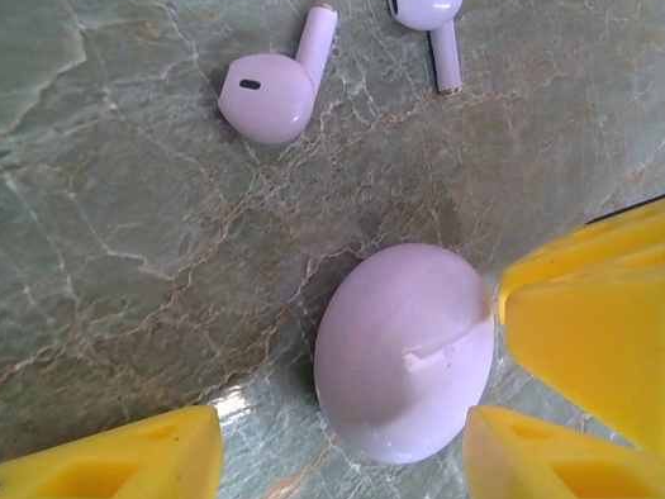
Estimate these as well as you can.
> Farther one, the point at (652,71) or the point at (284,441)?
The point at (652,71).
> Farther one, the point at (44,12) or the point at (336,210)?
The point at (336,210).
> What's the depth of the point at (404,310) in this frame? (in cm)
10.2 cm.
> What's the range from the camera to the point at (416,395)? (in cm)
10.2 cm.
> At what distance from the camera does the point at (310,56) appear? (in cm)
9.5 cm.
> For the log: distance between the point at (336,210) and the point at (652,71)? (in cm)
19.3 cm.
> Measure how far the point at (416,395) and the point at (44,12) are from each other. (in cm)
9.2 cm.
